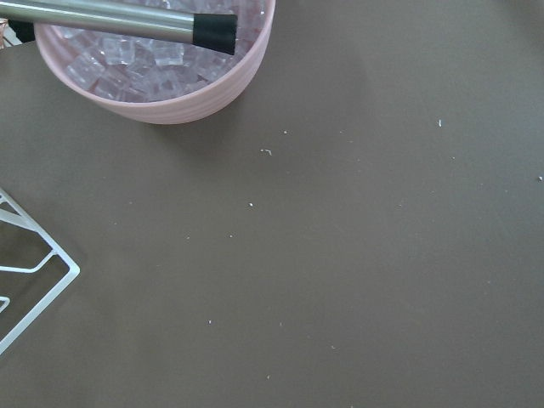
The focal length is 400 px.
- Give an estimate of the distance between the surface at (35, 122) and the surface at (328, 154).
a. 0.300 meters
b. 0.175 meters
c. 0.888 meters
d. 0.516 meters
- a. 0.300 meters
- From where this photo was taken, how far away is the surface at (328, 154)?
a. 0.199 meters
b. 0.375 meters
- b. 0.375 meters
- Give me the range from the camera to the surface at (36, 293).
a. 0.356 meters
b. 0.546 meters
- a. 0.356 meters
